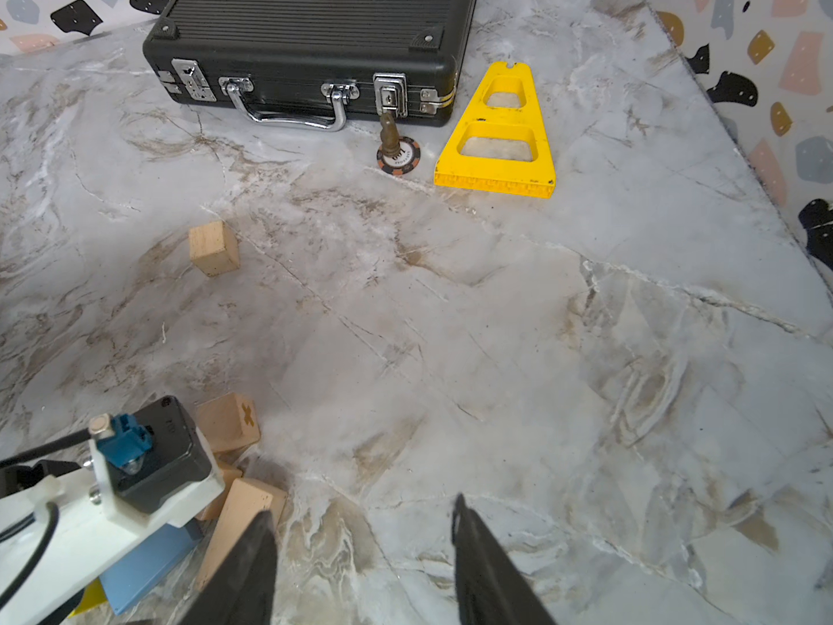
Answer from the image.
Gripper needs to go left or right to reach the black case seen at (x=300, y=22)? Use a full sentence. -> To center on the black case, the arm must translate left.
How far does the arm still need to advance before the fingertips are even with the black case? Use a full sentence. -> The forward distance from the fingertips along the tool axis to the black case is 35.3 cm.
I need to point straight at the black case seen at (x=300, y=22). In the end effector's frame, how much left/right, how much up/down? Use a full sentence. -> In gripper coordinates, pointing the fingers straight at the black case seen at (x=300, y=22) calls for a shift of 6.1 cm left and 14.8 cm up.
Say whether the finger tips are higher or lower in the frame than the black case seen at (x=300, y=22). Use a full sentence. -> The finger tips are lower in the frame.
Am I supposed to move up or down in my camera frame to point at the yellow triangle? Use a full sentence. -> The gripper, to aim squarely at the yellow triangle, must move in the image up.
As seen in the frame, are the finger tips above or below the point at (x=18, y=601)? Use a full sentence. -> In the frame, the finger tips are above the point at (x=18, y=601).
